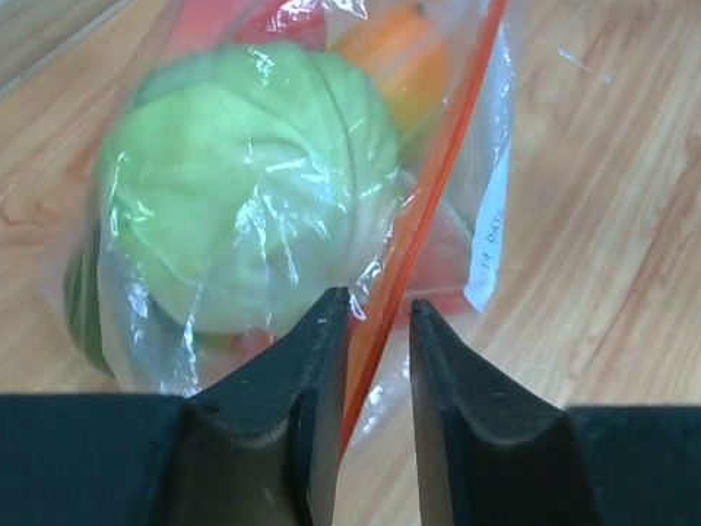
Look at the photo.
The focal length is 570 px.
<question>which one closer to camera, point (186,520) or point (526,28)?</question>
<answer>point (186,520)</answer>
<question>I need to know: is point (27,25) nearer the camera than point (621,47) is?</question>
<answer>yes</answer>
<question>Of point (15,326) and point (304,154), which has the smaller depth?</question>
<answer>point (304,154)</answer>
